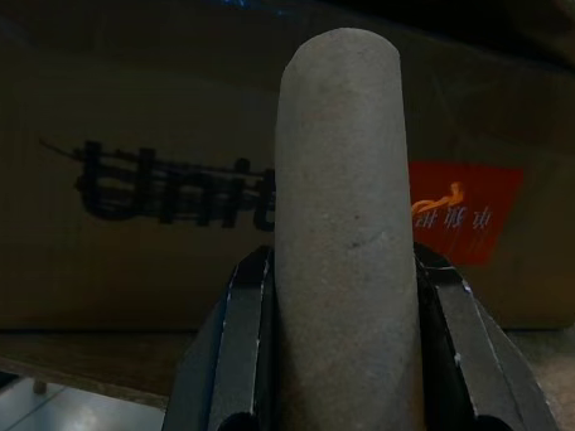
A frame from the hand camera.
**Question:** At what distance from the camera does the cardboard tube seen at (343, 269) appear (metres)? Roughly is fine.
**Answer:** Estimated at 0.08 m.

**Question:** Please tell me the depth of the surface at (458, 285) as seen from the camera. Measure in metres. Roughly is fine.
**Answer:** It's 0.08 m away.

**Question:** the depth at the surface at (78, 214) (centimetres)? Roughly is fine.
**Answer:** It's 21 cm away.

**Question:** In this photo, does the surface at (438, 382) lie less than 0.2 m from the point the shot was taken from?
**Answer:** yes

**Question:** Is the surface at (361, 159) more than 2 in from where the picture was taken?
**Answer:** yes

